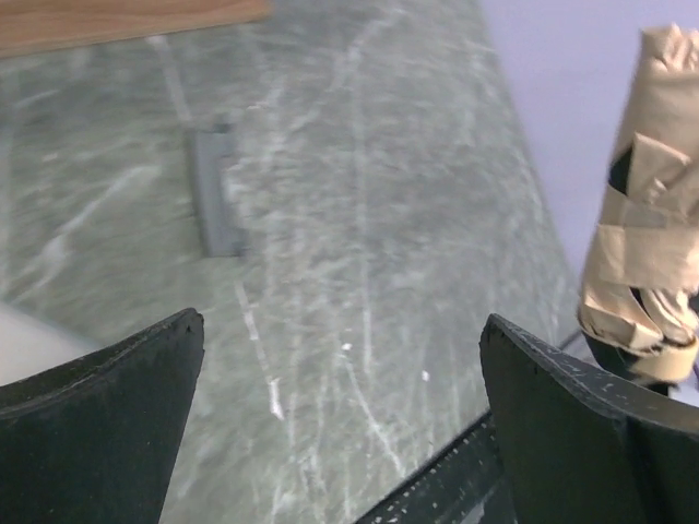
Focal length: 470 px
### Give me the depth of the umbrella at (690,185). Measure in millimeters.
roughly 191 millimeters

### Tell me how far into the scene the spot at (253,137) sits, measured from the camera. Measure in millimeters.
roughly 411 millimeters

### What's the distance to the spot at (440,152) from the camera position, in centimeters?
roughly 60.3 centimeters

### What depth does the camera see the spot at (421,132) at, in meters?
roughly 0.584 meters

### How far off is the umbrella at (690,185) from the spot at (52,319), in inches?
roughly 13.2 inches

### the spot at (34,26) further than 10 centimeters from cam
yes

